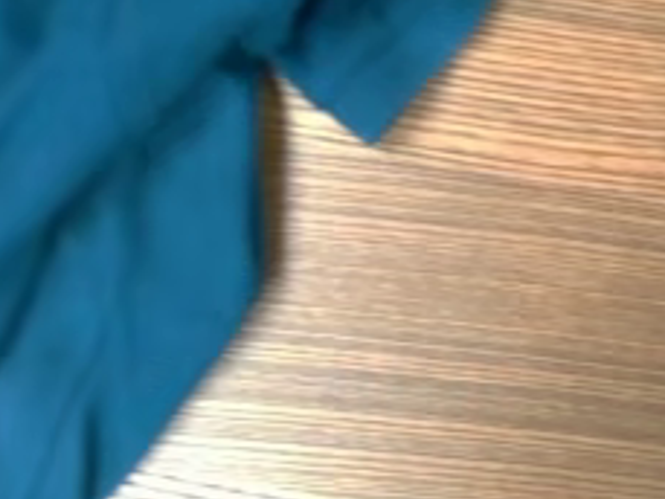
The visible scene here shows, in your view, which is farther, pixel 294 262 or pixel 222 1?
pixel 294 262

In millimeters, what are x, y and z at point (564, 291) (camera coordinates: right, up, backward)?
(76, -14, -303)

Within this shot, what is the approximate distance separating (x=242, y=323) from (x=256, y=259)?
0.02 metres

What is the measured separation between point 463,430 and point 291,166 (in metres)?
0.10

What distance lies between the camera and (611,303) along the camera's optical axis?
11.84 inches

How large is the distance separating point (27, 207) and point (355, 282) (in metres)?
0.10

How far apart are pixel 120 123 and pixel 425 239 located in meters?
0.10

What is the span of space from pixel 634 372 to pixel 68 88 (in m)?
0.19

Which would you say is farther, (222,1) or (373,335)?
(373,335)

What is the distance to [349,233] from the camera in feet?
1.03

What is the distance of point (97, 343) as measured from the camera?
32.4 centimetres

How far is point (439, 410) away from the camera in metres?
0.32

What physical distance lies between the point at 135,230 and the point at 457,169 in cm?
10.2

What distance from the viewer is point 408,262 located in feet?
1.02

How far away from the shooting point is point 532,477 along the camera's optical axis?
0.31 m

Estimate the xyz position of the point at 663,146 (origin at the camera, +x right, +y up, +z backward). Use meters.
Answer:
(0.106, 0.034, -0.292)

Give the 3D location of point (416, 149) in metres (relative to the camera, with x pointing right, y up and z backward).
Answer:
(0.028, 0.032, -0.307)

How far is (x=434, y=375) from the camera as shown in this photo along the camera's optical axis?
0.32m

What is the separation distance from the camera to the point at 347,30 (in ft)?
0.96

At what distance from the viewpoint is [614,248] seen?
0.30 m
